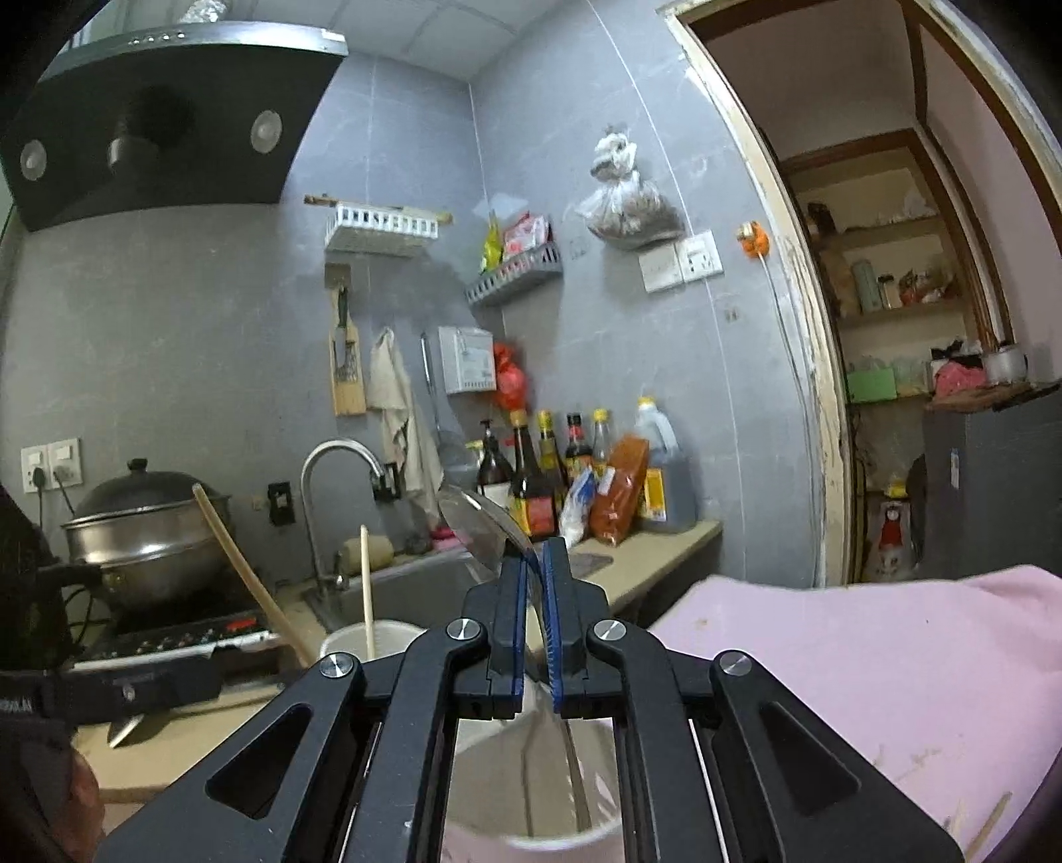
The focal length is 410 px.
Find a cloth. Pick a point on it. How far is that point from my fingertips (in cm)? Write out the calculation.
Where the fingertips would meet: pixel (530, 556), depth ≈ 12.9 cm
Cloth: pixel (389, 391), depth ≈ 82.4 cm
Ahead = object depth − fingertip depth = 82.4 − 12.9 = 69.5 cm
Right of the fingertips ≈ -29.1 cm
Down from the fingertips ≈ -14.6 cm
Total distance = √(ahead² + right² + down²) = √(69.5² + (-29.1)² + (-14.6)²) = 76.7 cm
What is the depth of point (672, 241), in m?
0.700
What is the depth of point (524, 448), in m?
0.826
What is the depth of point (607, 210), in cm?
70.0
